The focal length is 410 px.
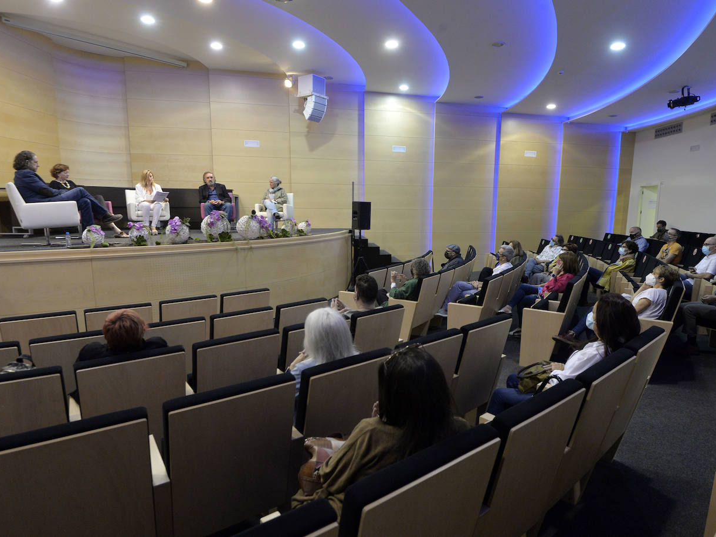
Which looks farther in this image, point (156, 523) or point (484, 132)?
point (484, 132)

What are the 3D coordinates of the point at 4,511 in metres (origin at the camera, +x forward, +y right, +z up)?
(1.08, -0.90, -0.62)

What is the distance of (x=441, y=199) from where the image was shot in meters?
10.2

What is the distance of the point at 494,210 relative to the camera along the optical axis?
10618 millimetres

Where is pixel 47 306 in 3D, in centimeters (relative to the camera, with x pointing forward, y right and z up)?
(424, -311, -38)

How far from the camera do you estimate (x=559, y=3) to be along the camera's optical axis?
470 centimetres

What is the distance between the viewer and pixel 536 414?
1214 mm

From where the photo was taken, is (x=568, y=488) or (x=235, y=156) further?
(x=235, y=156)

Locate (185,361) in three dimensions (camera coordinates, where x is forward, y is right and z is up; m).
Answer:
(1.97, -0.82, -0.44)

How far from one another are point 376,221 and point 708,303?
667cm

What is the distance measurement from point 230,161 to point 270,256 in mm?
4314

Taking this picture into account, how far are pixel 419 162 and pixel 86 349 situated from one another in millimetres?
8890

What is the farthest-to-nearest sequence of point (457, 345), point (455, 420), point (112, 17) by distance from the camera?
point (112, 17)
point (457, 345)
point (455, 420)

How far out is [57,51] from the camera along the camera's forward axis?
795 centimetres

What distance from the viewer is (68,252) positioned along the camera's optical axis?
4.30 metres

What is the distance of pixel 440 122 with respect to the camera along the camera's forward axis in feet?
32.8

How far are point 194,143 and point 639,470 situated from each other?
30.3 feet

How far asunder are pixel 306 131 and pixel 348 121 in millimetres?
998

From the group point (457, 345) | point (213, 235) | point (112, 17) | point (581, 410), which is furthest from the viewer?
point (112, 17)

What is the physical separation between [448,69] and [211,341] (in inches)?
310

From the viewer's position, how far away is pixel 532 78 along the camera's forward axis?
8.12 metres

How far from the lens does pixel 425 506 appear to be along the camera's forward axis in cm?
95

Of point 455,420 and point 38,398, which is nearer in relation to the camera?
point 455,420
